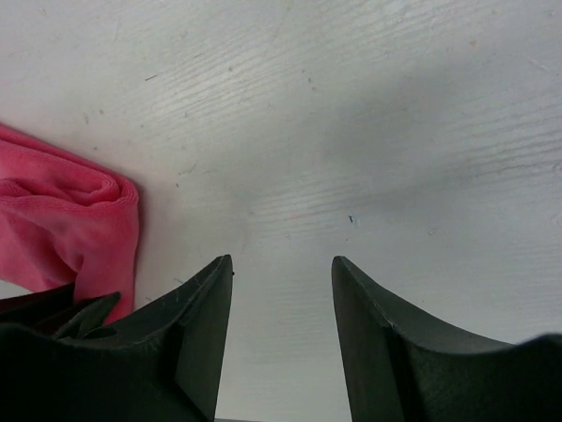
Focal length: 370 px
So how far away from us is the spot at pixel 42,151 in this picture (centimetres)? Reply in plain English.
Roughly 26.2 centimeters.
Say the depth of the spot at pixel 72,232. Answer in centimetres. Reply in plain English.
Depth: 23.3 centimeters.
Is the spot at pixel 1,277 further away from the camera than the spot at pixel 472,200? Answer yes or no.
Yes.
